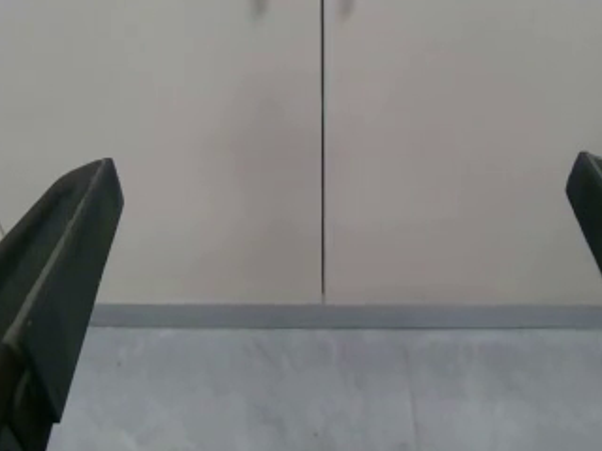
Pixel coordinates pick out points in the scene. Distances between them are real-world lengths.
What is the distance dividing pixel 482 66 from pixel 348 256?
0.301 meters

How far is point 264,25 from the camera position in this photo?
58.6 centimetres

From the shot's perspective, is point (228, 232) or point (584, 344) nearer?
point (228, 232)

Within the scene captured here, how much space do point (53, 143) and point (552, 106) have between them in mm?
544

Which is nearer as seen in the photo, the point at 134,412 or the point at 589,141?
the point at 589,141

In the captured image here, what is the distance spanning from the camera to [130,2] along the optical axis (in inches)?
22.56

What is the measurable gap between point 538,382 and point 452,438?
0.160 metres

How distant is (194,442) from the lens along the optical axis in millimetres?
841

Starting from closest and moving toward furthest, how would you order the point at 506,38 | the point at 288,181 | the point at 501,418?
the point at 506,38 → the point at 288,181 → the point at 501,418

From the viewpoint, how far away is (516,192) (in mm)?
719

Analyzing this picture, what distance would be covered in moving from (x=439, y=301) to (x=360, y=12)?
440mm

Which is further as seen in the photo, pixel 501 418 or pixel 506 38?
pixel 501 418

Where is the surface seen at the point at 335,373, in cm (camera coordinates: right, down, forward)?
(5.1, 21.5, 91.5)

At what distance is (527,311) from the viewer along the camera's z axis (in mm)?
913

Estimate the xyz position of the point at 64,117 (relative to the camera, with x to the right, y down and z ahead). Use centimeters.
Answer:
(-25.5, -11.8, 66.2)

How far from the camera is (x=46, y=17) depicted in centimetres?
58.5

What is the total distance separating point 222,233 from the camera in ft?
2.545

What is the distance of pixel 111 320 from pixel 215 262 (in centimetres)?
24.8

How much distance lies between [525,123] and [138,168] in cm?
43.3

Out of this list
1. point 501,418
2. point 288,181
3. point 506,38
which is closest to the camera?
point 506,38

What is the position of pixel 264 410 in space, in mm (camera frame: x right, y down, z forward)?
(-51, 259, 875)

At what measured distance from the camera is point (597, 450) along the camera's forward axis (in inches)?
32.50

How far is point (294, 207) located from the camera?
2.440 feet
